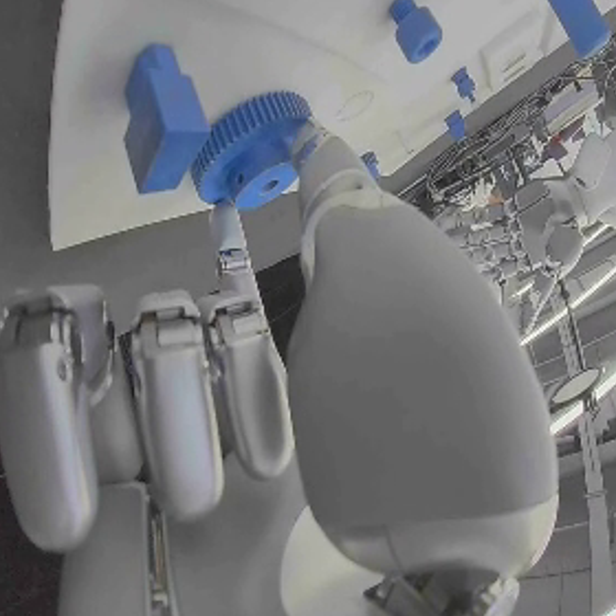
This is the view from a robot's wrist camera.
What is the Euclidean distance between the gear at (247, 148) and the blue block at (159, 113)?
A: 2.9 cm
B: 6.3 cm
B
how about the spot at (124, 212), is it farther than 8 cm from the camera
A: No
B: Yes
B
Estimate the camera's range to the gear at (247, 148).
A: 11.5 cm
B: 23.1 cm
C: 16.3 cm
A
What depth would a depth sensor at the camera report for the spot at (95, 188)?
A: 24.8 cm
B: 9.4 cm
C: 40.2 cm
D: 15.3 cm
B
